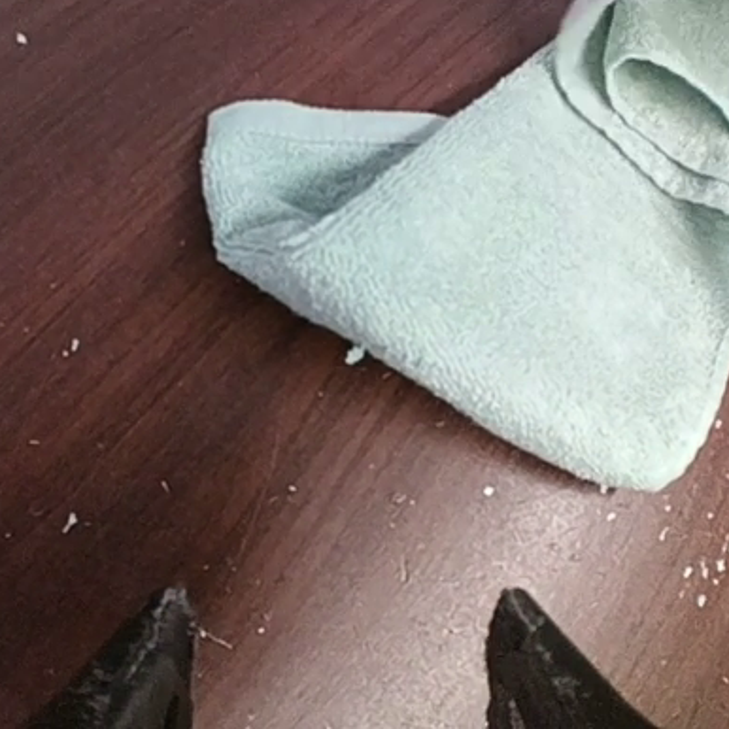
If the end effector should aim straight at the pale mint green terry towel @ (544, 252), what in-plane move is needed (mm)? 62 millimeters to the right / 23 millimeters up
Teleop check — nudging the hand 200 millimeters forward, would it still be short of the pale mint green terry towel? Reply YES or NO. NO
